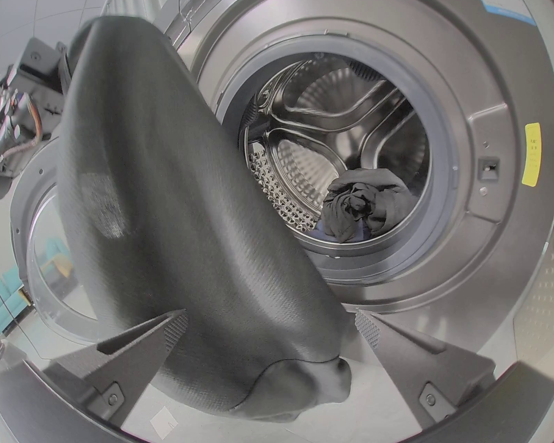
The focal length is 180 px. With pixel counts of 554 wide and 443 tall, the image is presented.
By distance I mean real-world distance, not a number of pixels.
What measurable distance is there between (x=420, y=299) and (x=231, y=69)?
393 millimetres

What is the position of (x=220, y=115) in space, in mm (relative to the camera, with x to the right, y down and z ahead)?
(-78, -150, 222)

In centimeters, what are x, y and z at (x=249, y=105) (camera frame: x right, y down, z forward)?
(-4.1, -17.6, 23.9)

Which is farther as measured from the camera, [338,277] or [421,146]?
[421,146]

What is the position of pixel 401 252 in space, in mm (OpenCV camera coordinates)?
(149, 37, 188)

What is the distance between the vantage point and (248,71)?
169 millimetres

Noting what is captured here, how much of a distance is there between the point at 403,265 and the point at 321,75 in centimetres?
45.3

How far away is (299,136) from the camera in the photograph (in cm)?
47.8

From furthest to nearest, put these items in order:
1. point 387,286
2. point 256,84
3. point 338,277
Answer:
point 338,277, point 387,286, point 256,84

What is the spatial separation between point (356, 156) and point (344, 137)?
57mm

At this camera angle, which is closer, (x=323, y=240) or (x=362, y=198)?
(x=362, y=198)

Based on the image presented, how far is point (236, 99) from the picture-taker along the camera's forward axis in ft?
0.67

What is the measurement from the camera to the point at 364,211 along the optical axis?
31.9 centimetres

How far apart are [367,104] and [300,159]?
24.0 cm

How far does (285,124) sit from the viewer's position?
1.590ft

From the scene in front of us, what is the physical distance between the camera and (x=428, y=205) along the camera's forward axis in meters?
0.15

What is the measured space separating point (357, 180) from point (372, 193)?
4.3 centimetres

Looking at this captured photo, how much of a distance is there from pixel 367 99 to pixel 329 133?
12.2 cm

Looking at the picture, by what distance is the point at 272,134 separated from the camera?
52.6 centimetres

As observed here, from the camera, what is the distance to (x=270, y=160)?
0.55 meters

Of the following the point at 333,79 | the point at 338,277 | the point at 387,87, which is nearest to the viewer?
the point at 338,277

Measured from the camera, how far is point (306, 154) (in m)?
0.50

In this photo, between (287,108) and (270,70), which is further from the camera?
(287,108)
